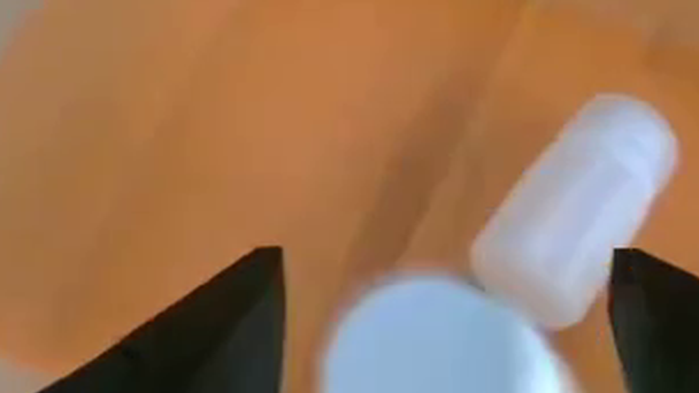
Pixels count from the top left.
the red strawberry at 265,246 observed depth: no red strawberry in this image
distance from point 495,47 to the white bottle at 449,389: 14.8 centimeters
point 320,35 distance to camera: 24.5 centimeters
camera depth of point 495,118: 23.3 centimeters
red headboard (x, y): no red headboard visible
